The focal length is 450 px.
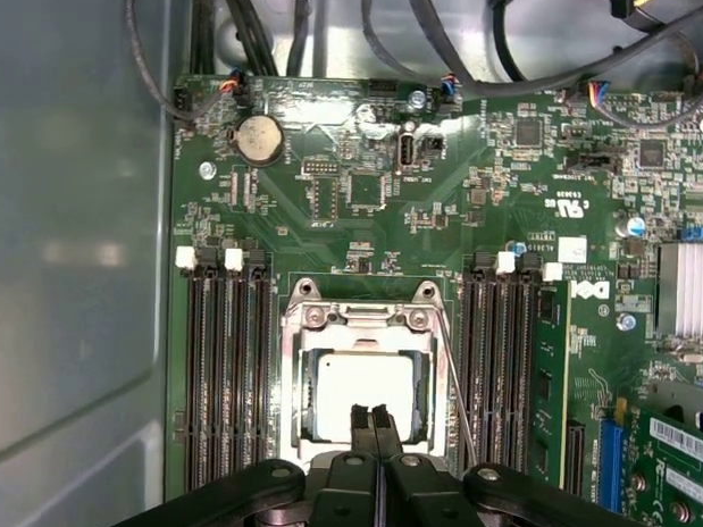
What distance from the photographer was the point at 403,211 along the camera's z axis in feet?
0.686

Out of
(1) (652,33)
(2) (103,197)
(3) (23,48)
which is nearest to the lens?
(3) (23,48)

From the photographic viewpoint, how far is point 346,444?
0.655 feet

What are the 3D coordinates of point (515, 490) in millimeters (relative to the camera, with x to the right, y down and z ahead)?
(38, 52, 102)

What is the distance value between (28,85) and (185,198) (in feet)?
0.301

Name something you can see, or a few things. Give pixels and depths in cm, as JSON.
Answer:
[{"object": "metal-framed socket", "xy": [295, 369], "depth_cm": 20.5}]

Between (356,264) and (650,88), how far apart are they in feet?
0.562

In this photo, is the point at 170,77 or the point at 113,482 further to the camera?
the point at 170,77

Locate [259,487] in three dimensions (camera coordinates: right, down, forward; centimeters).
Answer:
(-2.1, 5.1, 10.1)

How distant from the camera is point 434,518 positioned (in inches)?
3.32

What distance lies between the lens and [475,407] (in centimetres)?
20.7

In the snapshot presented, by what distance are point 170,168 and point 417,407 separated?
15.8 centimetres

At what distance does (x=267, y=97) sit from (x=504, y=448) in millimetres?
196

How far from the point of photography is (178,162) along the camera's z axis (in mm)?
207

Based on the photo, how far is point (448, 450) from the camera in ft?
0.681

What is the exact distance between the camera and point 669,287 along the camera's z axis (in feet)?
0.668

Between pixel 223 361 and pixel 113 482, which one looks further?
pixel 223 361

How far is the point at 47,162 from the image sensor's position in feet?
0.408
